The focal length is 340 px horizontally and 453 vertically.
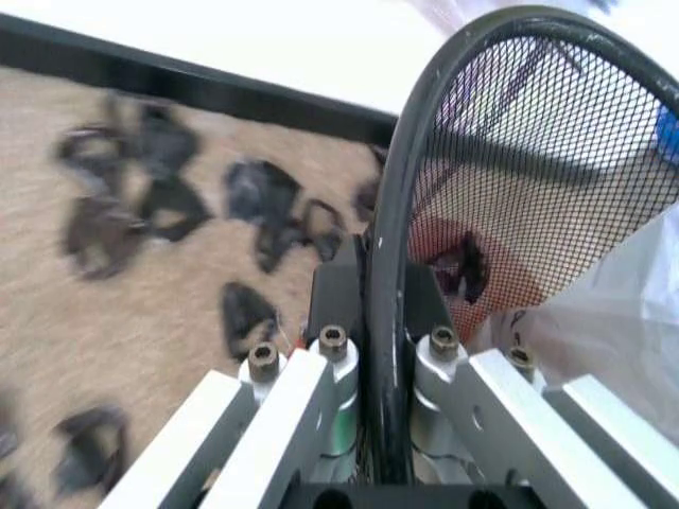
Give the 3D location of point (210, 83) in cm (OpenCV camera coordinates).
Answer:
(-13.6, -13.8, 37.0)

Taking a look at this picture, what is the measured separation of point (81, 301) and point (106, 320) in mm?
25

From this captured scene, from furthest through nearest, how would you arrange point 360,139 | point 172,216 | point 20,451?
point 360,139 → point 172,216 → point 20,451

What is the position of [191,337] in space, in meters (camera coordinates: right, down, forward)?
(-0.145, 0.062, 0.341)

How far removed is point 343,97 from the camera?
407mm

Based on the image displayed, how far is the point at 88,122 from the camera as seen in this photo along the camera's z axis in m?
0.34

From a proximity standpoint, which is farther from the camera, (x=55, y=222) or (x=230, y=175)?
(x=230, y=175)

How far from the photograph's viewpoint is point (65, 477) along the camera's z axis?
278 millimetres

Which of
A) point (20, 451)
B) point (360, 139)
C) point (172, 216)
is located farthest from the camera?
point (360, 139)

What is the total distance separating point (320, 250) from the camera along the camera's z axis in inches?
16.52

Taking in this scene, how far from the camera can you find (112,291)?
322 mm

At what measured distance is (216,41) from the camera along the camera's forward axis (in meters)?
0.33

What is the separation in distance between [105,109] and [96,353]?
0.19 metres

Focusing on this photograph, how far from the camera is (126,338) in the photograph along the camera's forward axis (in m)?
0.32

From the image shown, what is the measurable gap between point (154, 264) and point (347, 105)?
0.25 meters

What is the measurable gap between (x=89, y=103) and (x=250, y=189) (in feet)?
0.56

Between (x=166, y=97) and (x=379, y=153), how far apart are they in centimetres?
27.2

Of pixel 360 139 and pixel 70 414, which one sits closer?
pixel 70 414

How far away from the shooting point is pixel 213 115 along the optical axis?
0.40 m

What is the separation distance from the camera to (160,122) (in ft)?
1.22

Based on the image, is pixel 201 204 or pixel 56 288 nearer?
pixel 56 288

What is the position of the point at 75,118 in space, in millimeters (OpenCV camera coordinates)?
(-262, -102, 342)

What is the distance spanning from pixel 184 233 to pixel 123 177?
0.234 feet
